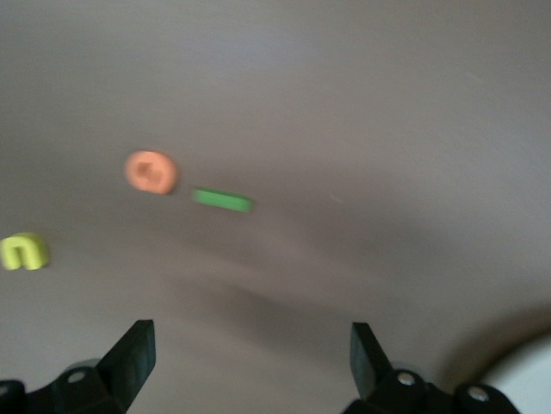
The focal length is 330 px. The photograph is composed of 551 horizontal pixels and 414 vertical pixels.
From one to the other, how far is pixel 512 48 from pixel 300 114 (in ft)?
0.405

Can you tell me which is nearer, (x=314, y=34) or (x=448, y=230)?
(x=314, y=34)

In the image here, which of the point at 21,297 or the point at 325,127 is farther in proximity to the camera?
the point at 21,297

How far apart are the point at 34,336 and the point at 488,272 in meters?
0.331

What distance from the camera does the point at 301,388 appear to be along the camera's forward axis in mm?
255

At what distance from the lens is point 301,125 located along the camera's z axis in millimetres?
200

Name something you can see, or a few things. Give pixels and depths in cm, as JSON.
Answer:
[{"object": "beige plate", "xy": [526, 379], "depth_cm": 23.5}]

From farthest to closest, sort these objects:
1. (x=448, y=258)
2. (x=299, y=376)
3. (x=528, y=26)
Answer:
(x=299, y=376) > (x=448, y=258) > (x=528, y=26)

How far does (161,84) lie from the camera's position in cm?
19.6

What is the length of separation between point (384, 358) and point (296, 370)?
0.498ft

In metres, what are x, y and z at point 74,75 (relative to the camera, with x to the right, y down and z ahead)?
(-0.120, -0.079, 0.195)

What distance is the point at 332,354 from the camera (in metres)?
0.245

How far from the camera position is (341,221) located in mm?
216

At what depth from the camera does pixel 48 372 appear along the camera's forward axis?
0.258 meters

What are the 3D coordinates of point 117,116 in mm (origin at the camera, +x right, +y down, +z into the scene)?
(-97, -56, 201)

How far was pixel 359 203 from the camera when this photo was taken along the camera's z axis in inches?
8.37

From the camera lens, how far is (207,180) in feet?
0.692

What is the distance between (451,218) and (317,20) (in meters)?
0.146
